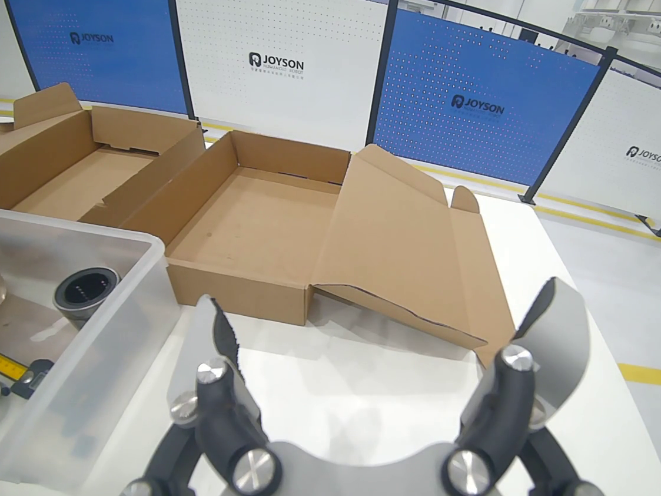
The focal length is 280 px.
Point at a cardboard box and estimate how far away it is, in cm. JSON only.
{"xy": [264, 222], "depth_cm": 42.2}
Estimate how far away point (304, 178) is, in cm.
52.1
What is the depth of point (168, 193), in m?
0.35
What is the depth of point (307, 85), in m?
2.06
